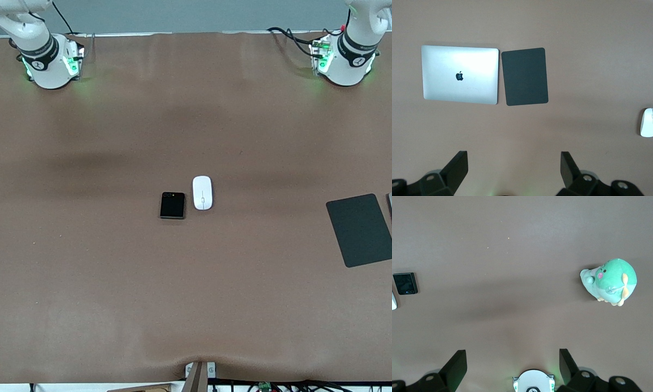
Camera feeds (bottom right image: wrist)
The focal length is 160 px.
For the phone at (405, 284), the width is 3.0 in.
